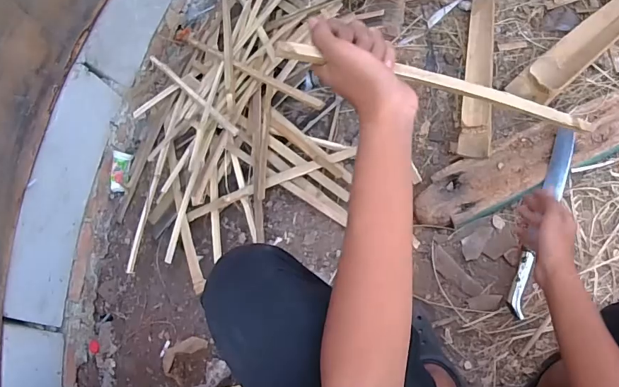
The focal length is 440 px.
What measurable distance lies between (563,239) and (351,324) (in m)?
0.306

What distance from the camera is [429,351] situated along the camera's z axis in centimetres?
65.8

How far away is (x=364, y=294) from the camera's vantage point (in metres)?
0.356

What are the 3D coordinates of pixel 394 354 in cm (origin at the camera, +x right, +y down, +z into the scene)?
(6.9, 13.9, 35.4)

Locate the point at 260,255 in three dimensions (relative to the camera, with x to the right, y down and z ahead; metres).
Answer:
(-0.048, 0.057, 0.412)

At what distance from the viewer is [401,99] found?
0.369m

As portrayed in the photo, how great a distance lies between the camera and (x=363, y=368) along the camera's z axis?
341 millimetres

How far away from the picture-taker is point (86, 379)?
0.975 metres

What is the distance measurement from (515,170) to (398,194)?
478 mm

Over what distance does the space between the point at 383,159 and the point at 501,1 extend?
0.823 m

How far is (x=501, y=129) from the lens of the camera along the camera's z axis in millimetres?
813

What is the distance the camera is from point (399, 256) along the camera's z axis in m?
0.369

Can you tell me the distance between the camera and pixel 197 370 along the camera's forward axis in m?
0.872

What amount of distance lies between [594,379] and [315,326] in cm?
28.4

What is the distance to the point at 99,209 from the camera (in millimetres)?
1079

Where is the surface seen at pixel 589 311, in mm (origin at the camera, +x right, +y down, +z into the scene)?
(304, 131, 396)
